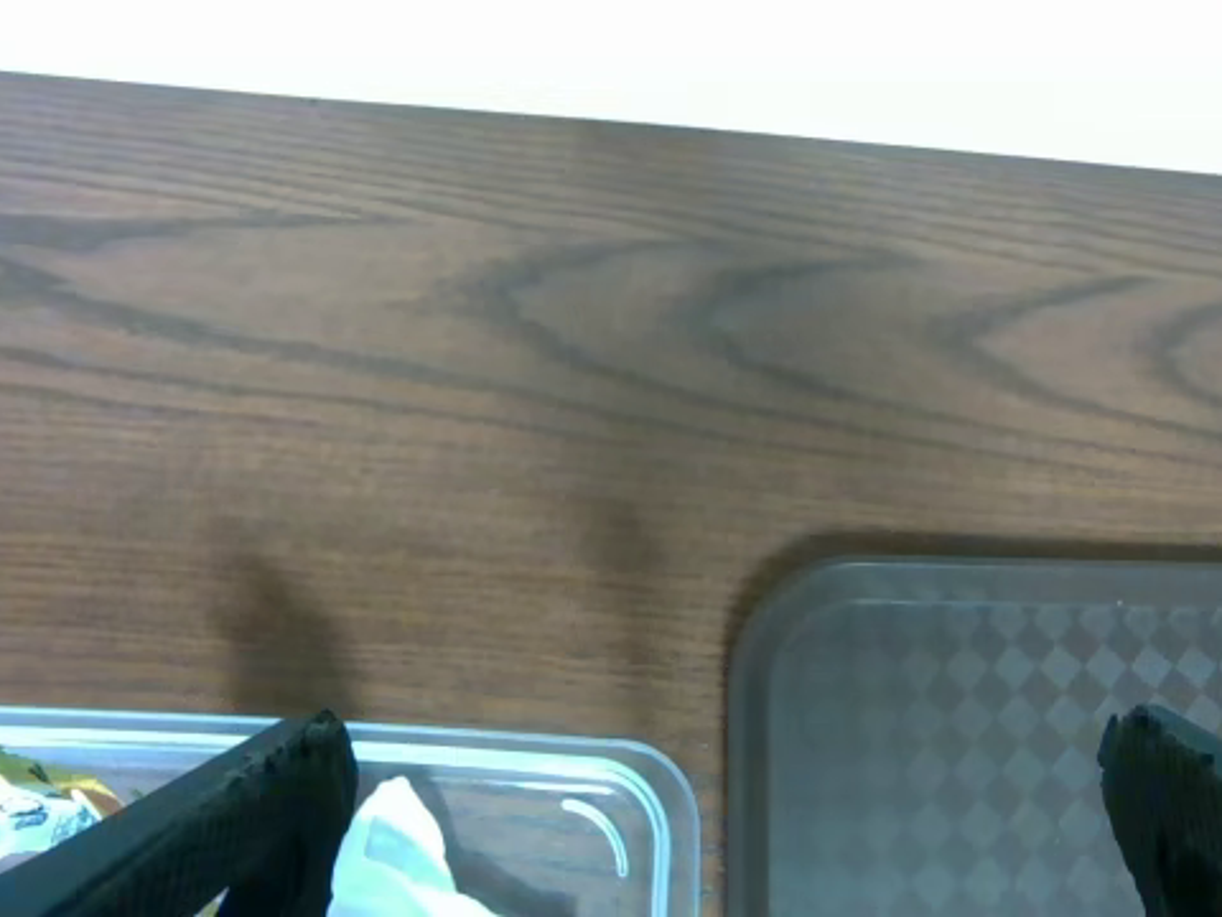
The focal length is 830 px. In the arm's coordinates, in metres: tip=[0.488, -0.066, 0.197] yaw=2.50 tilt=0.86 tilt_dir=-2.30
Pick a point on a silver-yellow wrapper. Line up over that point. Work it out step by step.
Silver-yellow wrapper: pixel (6, 803)
Spot straight below the gripper: (669, 789)
Offset right in the picture ≈ -0.207 m
Offset up in the picture ≈ -0.006 m
Picture right, in the arm's axes = (cos(yaw), sin(yaw)) = (cos(2.50), sin(2.50)) = (-0.801, 0.598)
Picture up, in the arm's axes = (-sin(yaw), cos(yaw)) = (-0.598, -0.801)
Move = offset right × picture right + offset up × picture up = -0.207 × (-0.801, 0.598) + (-0.006) × (-0.598, -0.801) = (0.169, -0.119) m
New position = tip + move = (0.488, -0.066) + (0.169, -0.119) = (0.657, -0.185) m
Length of the move = √(0.169² + (-0.119)²) = 0.207 m
Lined up already (within 0.02 m)? 0.207 ≥ 0.02, so no
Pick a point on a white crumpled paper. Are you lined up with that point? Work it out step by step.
White crumpled paper: pixel (398, 844)
Spot straight below the gripper: (669, 789)
Offset right in the picture ≈ -0.085 m
Offset up in the picture ≈ -0.018 m
Picture right, in the arm's axes = (cos(yaw), sin(yaw)) = (cos(2.50), sin(2.50)) = (-0.801, 0.598)
Picture up, in the arm's axes = (-sin(yaw), cos(yaw)) = (-0.598, -0.801)
Move = offset right × picture right + offset up × picture up = -0.085 × (-0.801, 0.598) + (-0.018) × (-0.598, -0.801) = (0.079, -0.036) m
New position = tip + move = (0.488, -0.066) + (0.079, -0.036) = (0.567, -0.102) m
Length of the move = √(0.079² + (-0.036)²) = 0.087 m
Lined up (within 0.02 m)? 0.087 ≥ 0.02, so no
